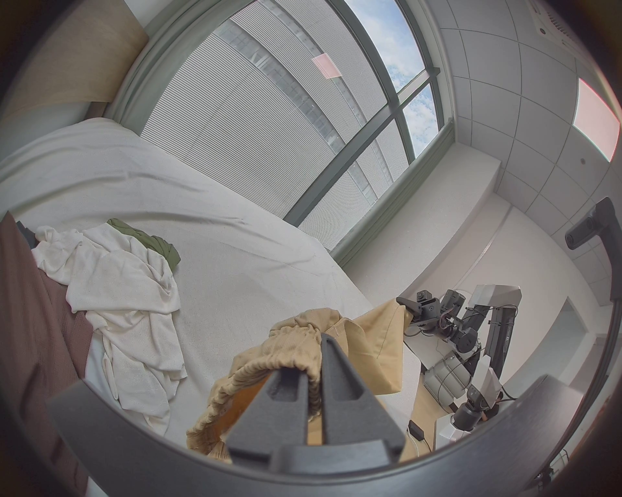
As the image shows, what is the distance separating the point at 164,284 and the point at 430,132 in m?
2.94

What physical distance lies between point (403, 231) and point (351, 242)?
2.361ft

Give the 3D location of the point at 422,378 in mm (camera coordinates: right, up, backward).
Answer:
(1556, -1795, -1676)

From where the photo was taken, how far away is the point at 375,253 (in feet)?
7.00

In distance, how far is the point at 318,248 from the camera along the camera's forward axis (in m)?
1.43

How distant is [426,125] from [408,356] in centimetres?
258.4

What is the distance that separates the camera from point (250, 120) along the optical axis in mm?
910

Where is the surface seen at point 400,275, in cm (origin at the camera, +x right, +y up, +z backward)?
(110.7, -32.7, -189.4)

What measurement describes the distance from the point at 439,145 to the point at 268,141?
2.25 meters

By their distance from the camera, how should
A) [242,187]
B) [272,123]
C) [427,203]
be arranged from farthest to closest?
1. [427,203]
2. [242,187]
3. [272,123]

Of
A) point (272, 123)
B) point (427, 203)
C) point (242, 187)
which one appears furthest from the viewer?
point (427, 203)

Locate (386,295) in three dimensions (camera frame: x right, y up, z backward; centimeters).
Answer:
(93.4, -58.0, -192.2)

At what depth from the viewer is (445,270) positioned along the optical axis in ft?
6.86

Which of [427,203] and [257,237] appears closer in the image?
[257,237]

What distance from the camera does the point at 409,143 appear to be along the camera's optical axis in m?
1.68

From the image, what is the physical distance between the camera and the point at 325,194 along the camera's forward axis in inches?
59.10

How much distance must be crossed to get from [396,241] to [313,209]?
3.944 feet

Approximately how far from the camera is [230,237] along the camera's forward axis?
0.55 metres

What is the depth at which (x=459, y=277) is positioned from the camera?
1.95 meters

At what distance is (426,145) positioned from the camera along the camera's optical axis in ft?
5.93

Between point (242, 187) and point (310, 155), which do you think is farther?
point (310, 155)

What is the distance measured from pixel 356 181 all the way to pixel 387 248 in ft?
3.21

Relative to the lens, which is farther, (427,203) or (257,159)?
(427,203)
